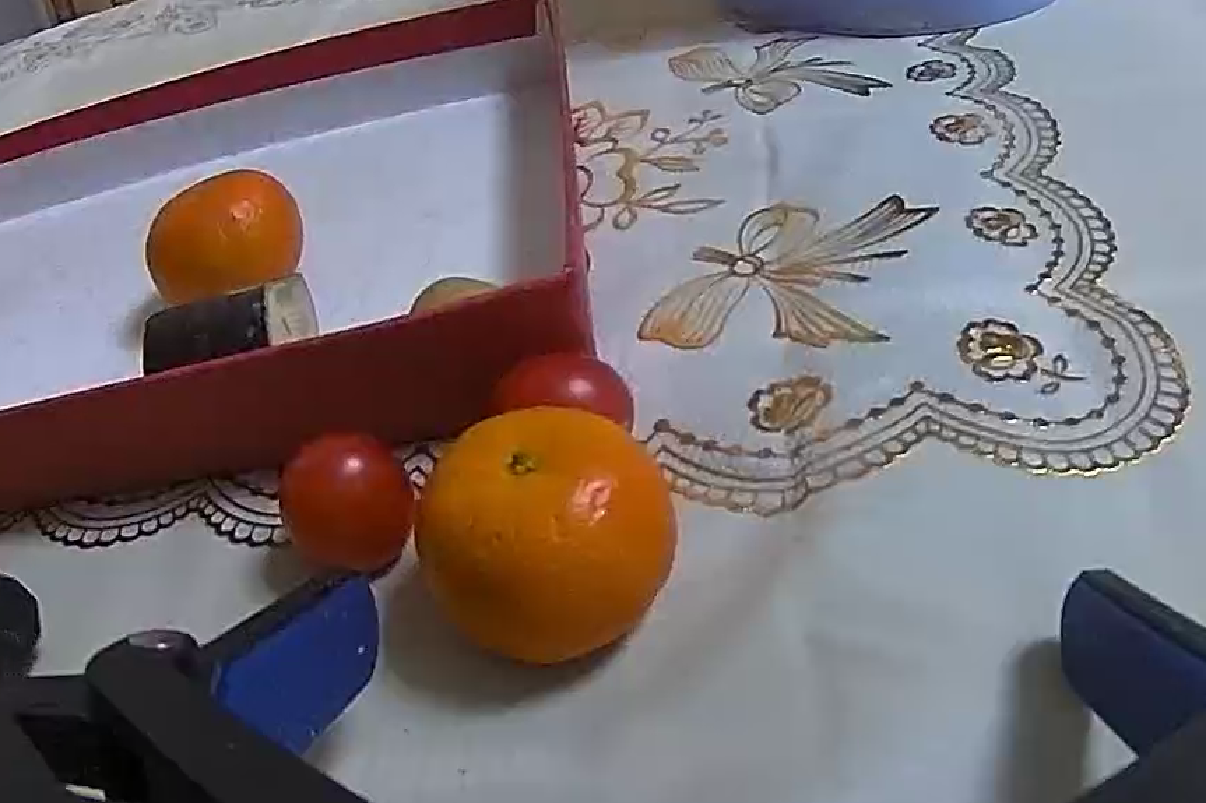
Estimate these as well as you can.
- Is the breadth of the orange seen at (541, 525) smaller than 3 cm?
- no
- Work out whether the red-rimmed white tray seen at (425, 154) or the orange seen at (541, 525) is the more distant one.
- Between the red-rimmed white tray seen at (425, 154) and the orange seen at (541, 525), the object deeper in the scene is the red-rimmed white tray.
